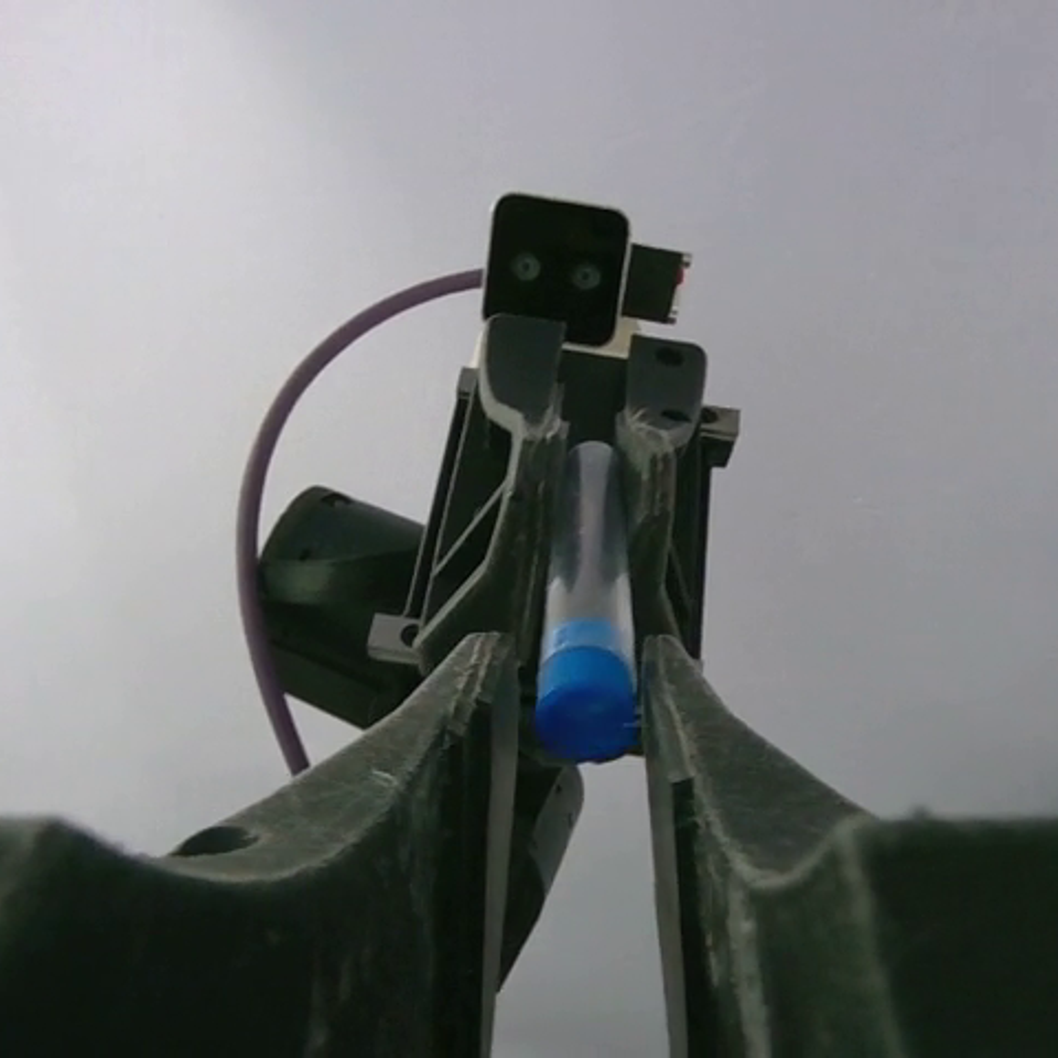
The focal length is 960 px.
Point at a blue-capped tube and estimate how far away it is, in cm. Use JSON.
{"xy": [583, 688], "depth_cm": 11.9}
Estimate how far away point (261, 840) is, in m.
0.071
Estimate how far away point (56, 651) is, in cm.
71.2
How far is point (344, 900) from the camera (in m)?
0.059
